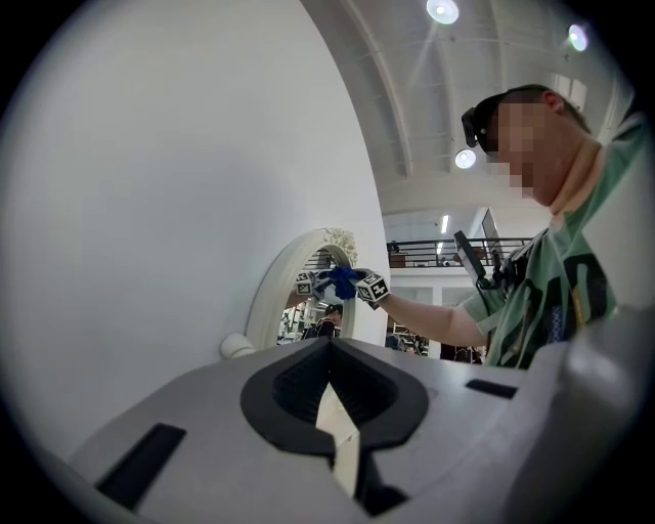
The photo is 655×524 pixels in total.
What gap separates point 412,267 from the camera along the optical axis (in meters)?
3.375

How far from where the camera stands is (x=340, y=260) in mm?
639

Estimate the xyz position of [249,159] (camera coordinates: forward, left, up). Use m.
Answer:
(0.284, 0.175, 0.228)

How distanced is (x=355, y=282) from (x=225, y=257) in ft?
1.473

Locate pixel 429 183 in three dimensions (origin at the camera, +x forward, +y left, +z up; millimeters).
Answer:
(3864, -3041, 2351)

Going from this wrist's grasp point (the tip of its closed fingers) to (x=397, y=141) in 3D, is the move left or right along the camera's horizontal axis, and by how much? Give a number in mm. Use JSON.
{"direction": "right", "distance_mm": 1856}

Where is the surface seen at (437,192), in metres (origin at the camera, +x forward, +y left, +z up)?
(3.817, -3.262, 2.058)

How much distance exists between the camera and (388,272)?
1951mm

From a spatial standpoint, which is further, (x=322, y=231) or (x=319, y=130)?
(x=319, y=130)

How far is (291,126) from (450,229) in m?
5.895

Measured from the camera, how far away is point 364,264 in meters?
1.000

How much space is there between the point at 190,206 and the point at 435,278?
379.5cm

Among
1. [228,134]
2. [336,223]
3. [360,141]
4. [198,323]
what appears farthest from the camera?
[360,141]

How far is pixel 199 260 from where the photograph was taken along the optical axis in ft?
0.698

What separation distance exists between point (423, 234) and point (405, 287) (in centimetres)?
274.1

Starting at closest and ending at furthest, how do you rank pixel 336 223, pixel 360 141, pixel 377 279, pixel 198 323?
1. pixel 198 323
2. pixel 377 279
3. pixel 336 223
4. pixel 360 141

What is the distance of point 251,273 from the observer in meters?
0.304

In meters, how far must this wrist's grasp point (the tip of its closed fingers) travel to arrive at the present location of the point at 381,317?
1.507

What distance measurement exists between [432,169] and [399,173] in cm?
97.7

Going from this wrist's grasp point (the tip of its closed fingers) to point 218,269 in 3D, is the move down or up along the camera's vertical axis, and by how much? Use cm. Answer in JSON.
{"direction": "up", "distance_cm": 3.9}

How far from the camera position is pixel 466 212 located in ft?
12.056

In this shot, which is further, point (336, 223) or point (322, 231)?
point (336, 223)

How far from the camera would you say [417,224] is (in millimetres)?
4794

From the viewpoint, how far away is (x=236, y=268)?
276mm

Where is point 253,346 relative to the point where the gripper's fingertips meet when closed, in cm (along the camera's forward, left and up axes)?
(15.2, 15.4, -11.2)

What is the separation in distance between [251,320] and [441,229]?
19.781 ft

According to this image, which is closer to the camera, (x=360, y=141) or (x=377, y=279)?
(x=377, y=279)
